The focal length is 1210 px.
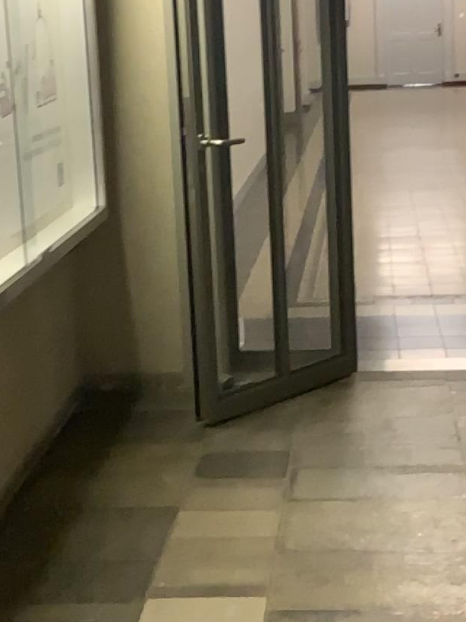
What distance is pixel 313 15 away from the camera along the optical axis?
184 inches

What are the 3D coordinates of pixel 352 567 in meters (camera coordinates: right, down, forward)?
(0.33, 0.70, 3.38)

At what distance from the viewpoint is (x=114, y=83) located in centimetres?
473

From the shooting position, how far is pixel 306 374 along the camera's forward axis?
16.2 ft

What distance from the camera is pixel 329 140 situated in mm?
4852

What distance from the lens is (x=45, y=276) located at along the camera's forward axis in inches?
165

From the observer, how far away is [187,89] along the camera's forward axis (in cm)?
429

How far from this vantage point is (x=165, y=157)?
4.48m

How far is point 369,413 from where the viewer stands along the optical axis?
454 cm

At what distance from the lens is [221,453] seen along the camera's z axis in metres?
4.25
